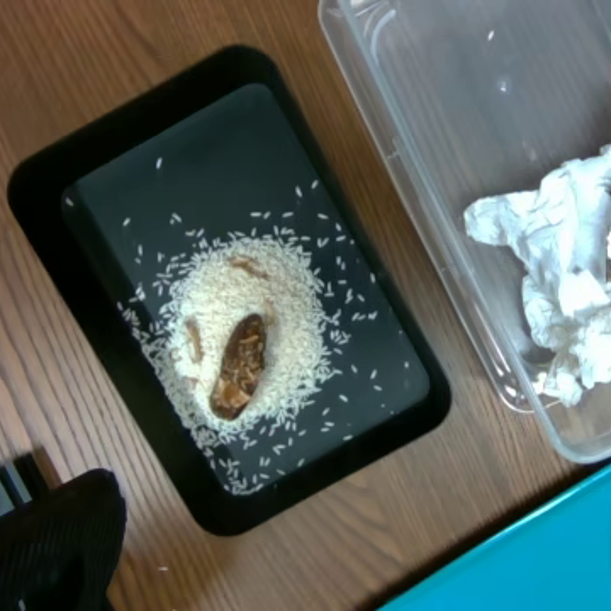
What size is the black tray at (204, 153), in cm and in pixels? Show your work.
Actual size ≈ 28.2 cm
Edges: (124, 105), (332, 480)
Size in the image = sqrt((332 - 124)^2 + (480 - 105)^2) = 429 px
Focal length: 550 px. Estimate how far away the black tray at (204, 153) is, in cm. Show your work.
Depth = focal length * actual size / size in the image = 550 * 28.2 / 429 = 36.2 cm
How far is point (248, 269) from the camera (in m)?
0.374
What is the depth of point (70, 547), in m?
0.080
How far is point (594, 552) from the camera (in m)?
0.401
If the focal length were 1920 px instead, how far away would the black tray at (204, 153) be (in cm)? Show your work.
Depth = focal length * actual size / size in the image = 1920 * 28.2 / 429 = 126.2 cm
